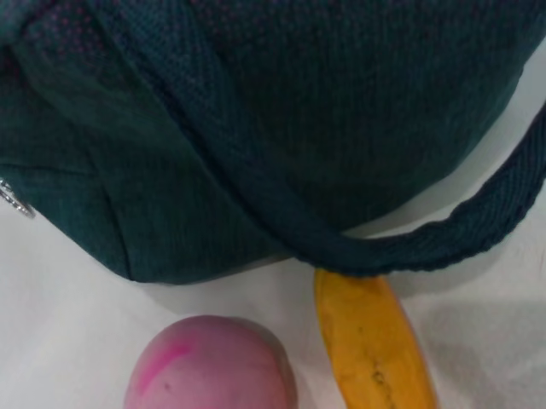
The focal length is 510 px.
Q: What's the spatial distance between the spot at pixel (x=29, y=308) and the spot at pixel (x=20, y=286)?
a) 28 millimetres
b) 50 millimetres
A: a) 28 millimetres
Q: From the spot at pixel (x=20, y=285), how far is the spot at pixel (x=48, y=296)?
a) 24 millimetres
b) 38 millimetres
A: b) 38 millimetres
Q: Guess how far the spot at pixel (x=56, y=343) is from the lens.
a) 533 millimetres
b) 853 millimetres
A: a) 533 millimetres
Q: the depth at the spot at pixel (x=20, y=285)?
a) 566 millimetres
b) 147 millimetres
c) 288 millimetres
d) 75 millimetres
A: a) 566 millimetres
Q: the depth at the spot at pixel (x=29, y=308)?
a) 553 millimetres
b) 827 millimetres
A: a) 553 millimetres
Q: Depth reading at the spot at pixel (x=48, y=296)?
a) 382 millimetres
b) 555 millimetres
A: b) 555 millimetres
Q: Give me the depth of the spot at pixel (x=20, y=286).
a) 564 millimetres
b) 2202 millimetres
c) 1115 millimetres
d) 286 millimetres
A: a) 564 millimetres
